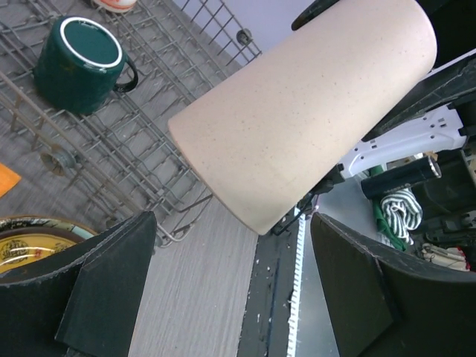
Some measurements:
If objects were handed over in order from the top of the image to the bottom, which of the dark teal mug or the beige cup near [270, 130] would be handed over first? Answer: the dark teal mug
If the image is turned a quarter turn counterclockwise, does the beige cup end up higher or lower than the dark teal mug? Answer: higher
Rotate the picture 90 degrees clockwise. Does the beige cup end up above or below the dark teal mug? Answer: below
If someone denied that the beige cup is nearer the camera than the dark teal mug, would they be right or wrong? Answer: wrong
